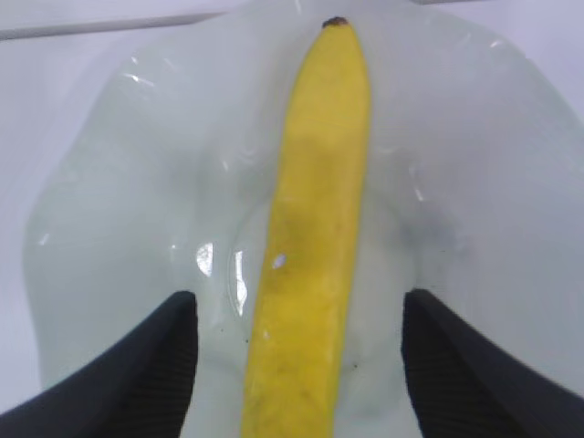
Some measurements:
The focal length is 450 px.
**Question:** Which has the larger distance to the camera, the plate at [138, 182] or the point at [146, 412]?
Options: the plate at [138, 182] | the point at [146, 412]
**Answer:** the plate at [138, 182]

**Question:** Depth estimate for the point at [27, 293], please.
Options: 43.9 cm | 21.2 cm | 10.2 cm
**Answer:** 21.2 cm

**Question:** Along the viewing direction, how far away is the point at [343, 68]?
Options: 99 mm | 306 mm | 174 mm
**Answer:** 174 mm

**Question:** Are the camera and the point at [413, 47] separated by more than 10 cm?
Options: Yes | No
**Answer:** Yes

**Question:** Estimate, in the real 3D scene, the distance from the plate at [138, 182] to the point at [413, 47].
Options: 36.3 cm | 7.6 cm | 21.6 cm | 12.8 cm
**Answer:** 12.8 cm

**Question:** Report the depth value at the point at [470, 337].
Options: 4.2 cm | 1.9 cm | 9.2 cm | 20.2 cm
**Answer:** 9.2 cm

